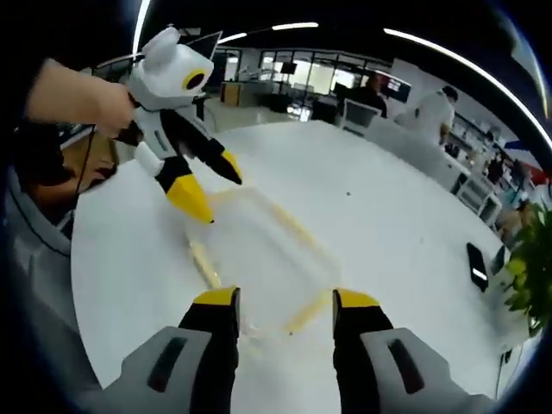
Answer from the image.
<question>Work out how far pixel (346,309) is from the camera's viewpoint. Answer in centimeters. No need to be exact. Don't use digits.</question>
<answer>Eight centimetres</answer>
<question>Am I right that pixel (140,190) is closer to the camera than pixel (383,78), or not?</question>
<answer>Yes</answer>
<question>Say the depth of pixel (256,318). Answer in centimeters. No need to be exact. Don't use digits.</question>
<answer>Eighteen centimetres</answer>
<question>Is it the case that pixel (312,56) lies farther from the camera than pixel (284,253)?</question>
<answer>Yes</answer>
